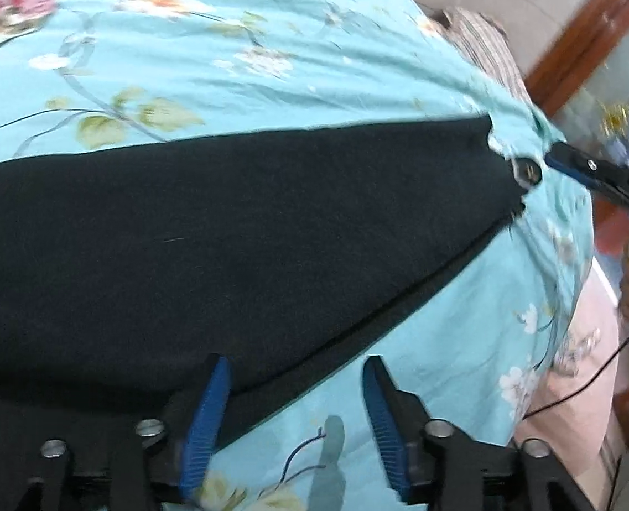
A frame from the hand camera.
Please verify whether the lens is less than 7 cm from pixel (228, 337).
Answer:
No
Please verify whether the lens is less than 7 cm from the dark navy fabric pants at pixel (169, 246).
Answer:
No
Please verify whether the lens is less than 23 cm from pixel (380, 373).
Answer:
Yes
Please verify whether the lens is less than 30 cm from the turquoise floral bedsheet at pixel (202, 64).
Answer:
Yes
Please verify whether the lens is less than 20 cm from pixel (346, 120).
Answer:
No
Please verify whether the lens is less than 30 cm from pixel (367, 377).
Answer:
Yes
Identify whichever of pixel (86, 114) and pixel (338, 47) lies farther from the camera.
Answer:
Pixel (338, 47)
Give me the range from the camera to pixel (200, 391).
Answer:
Approx. 8.5 cm
